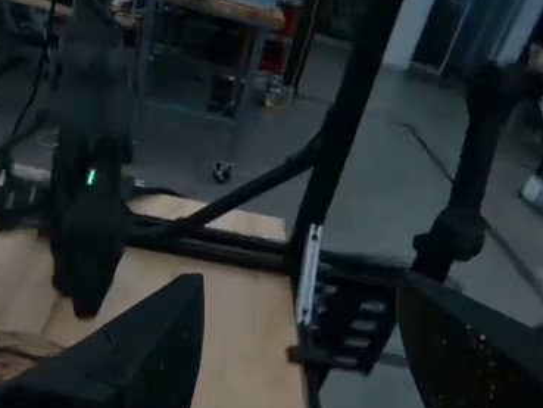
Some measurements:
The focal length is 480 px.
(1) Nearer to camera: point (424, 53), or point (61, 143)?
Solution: Point (61, 143)
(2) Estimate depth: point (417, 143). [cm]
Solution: 473 cm
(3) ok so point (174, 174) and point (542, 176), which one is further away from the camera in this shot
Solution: Point (542, 176)
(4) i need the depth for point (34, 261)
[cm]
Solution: 68 cm
